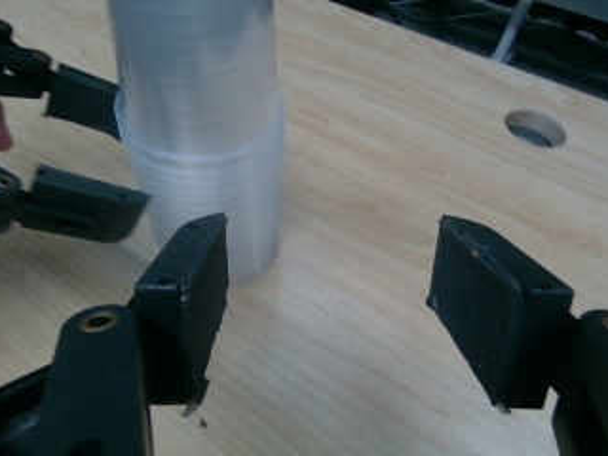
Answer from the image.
Query: Which sits further from the lens, the point at (403, 436) or the point at (217, 151)?
Result: point at (403, 436)
Query: Tell me: the point at (411, 151) or the point at (71, 293), which is nearer the camera?
Result: point at (71, 293)
Query: how much behind the point at (426, 268) is the point at (451, 48)
Use inches.
Result: 6.8
Query: What's the z-distance of the point at (517, 101) from the camera (inches)?
Result: 14.7
